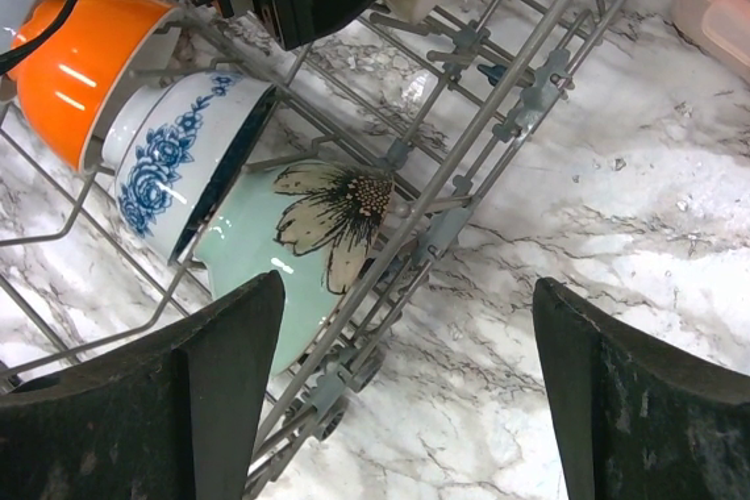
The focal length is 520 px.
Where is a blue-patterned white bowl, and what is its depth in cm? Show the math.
Location: (182, 138)
Endpoints: (125, 223), (226, 72)
Apparent size = √((226 − 125)² + (223 − 72)²) = 182 px
True size ≈ 9.3 cm
Depth = focal length × true size / apparent size = 520 × 9.3 / 182 = 26.6 cm
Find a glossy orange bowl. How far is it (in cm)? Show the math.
Location: (76, 80)
Endpoints: (53, 37), (133, 93)
Apparent size = √((133 − 53)² + (93 − 37)²) = 98 px
True size ≈ 4.9 cm
Depth = focal length × true size / apparent size = 520 × 4.9 / 98 = 26.0 cm
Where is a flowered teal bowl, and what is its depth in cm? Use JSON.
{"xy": [305, 219], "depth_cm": 22.4}
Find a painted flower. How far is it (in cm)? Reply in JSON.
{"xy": [340, 212], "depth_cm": 22.7}
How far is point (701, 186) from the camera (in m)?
0.285
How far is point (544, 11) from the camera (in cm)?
30.0
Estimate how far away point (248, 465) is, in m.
0.121
